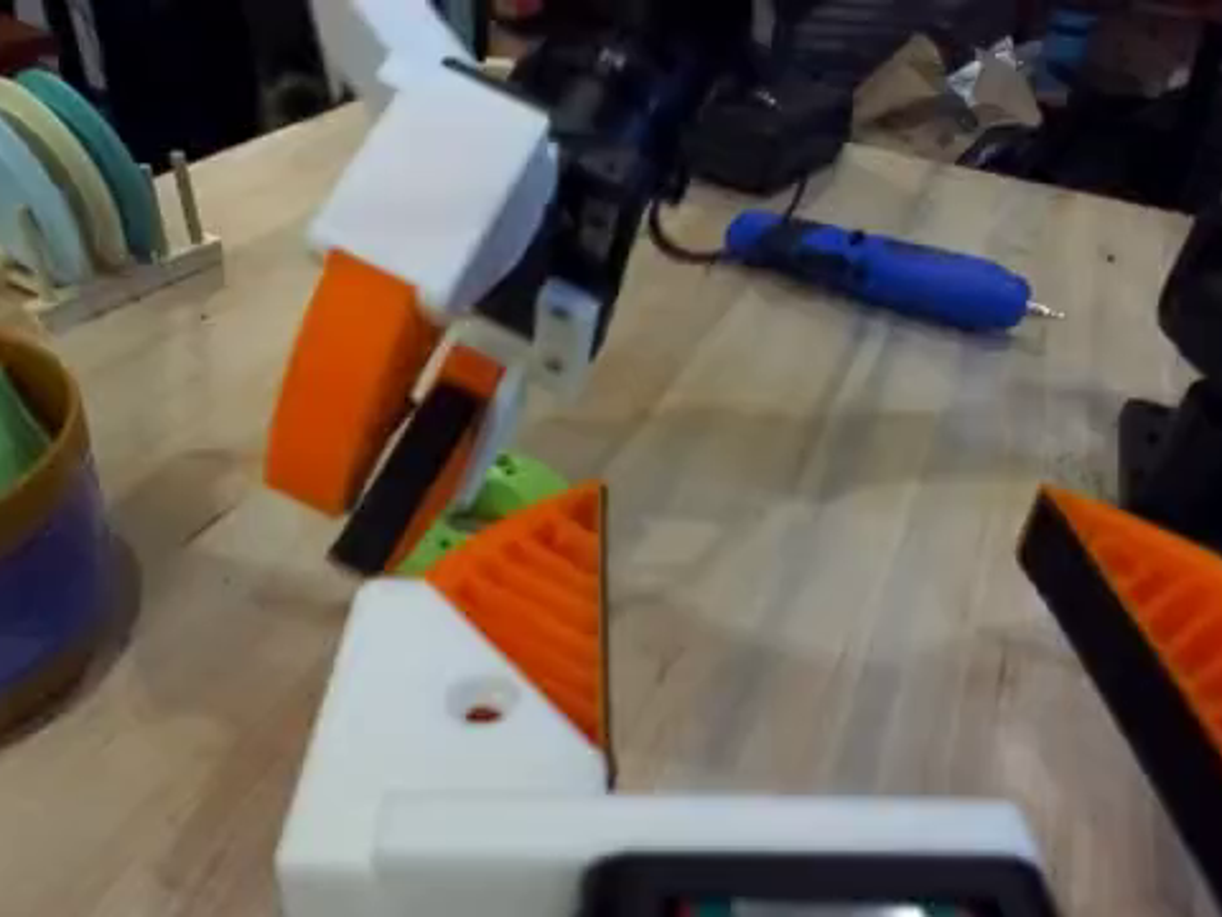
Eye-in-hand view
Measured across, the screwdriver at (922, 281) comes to 4.1 cm.
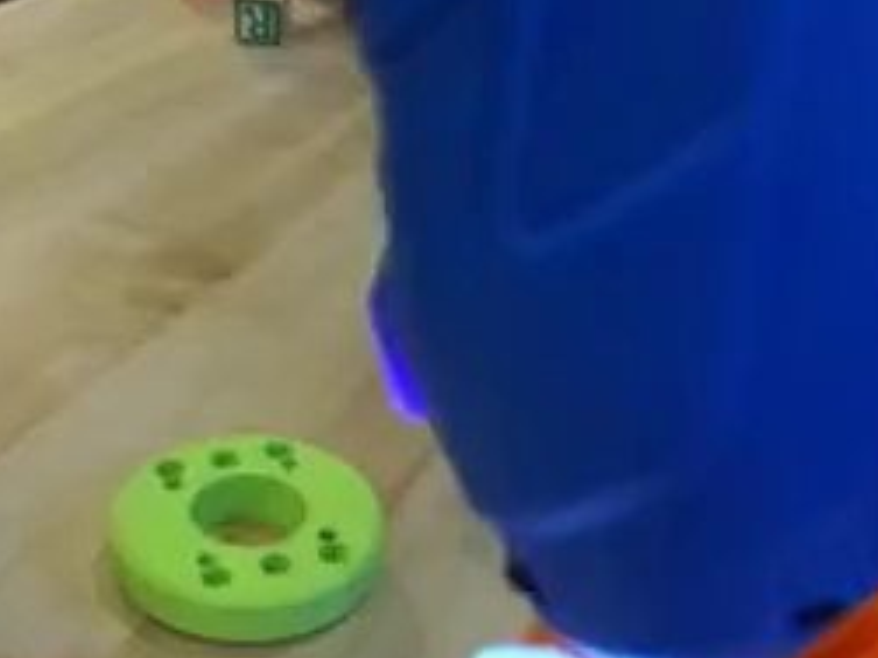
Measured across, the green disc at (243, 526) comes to 8.5 cm.
